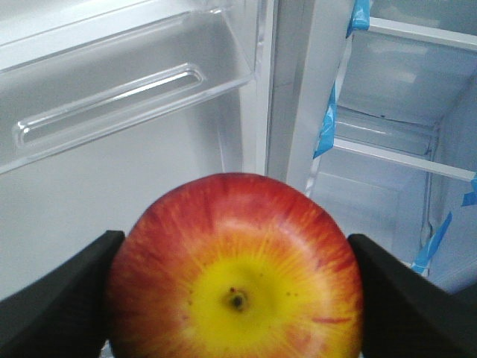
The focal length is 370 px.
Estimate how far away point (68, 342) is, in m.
0.061
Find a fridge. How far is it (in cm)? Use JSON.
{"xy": [201, 74], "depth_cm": 23.8}
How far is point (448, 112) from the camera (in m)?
0.959
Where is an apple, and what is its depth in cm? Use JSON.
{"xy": [234, 268], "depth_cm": 9.0}
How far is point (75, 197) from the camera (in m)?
0.286
